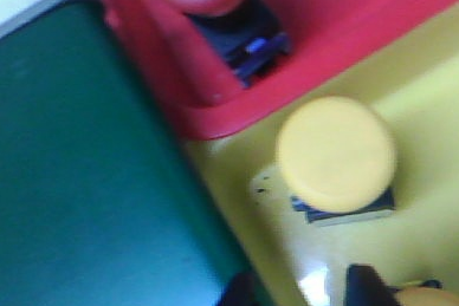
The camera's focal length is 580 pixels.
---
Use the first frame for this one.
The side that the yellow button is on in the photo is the right.
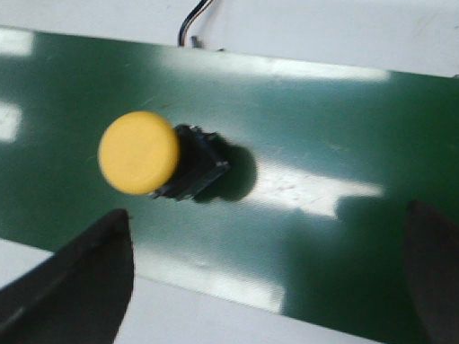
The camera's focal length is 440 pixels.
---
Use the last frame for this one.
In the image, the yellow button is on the left.
